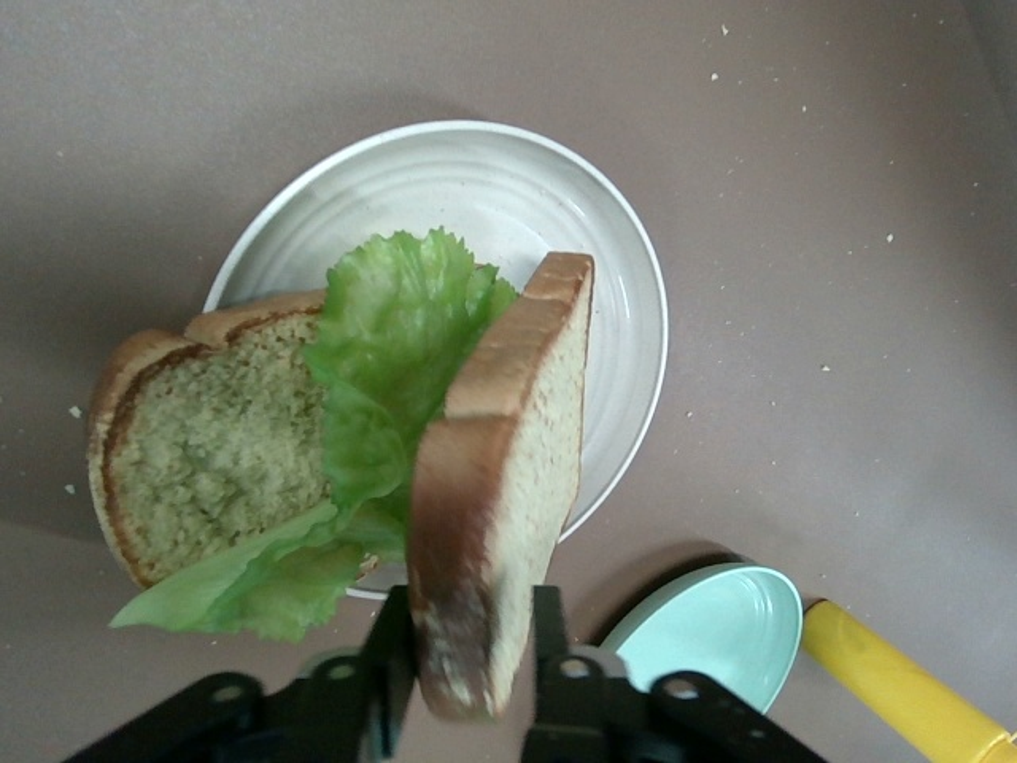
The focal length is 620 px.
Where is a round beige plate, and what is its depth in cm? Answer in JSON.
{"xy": [626, 318], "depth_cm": 29.2}
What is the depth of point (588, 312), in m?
0.201
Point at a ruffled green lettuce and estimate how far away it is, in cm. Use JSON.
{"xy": [390, 375], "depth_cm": 18.2}
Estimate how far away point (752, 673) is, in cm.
46.8
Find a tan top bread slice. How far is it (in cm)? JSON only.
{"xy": [501, 477], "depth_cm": 11.8}
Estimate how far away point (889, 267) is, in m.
0.391
